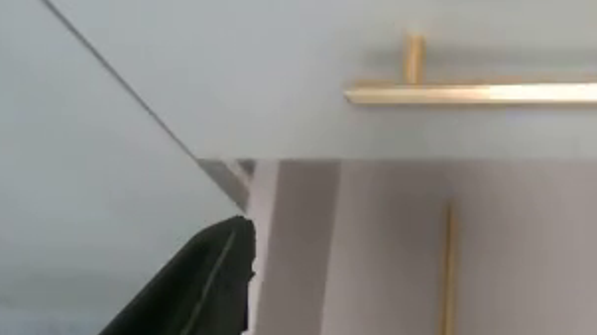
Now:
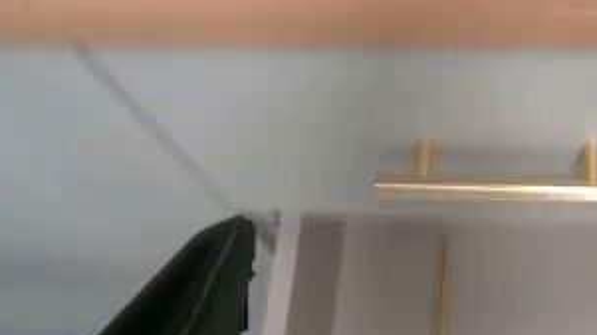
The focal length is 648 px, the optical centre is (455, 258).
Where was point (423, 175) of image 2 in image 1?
[410, 79]
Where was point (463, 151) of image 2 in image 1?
[462, 41]
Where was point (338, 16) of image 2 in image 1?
out of view
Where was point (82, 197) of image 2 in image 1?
[5, 129]
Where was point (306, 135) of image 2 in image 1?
[258, 19]
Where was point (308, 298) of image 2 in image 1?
[290, 265]
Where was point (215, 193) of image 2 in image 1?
[162, 118]
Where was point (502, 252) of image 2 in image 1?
[518, 220]
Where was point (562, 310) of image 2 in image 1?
[587, 284]
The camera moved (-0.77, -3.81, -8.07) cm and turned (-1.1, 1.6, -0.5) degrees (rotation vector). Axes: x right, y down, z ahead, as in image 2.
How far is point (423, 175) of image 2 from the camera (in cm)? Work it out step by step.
Match in image 1: (410, 79)
Lens distortion: small
With the camera's turn undone = (410, 79) rotated by (1.1, -1.6, 0.5) degrees = (393, 65)
Parallax in y = 65 - 175 = -110 px
Pixels from centre = 65 - 258 = -193 px
Depth = (focal length × move down - pixels from centre × move ahead) / parallax = (648 × (-3.81) - (-193) × (-8.07)) / (-110) = (-2468.88 - 1557.51) / (-110) = -4026.39 / (-110) = 36.6 cm
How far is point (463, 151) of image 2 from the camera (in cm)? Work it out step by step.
Match in image 1: (462, 41)
Lens distortion: small
With the camera's turn undone = (462, 41) rotated by (1.1, -1.6, 0.5) degrees = (446, 27)
Parallax in y = 27 - 151 = -124 px
Pixels from centre = 27 - 258 = -231 px
Depth = (focal length × move down - pixels from centre × move ahead) / parallax = (648 × (-3.81) - (-231) × (-8.07)) / (-124) = (-2468.88 - 1864.17) / (-124) = -4333.05 / (-124) = 34.9 cm
